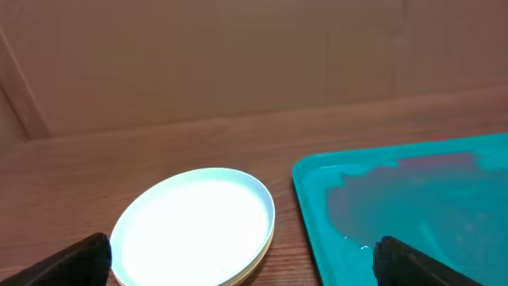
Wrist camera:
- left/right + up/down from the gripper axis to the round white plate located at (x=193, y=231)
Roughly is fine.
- Left 58 mm, down 150 mm
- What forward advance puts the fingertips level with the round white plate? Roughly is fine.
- 171 mm
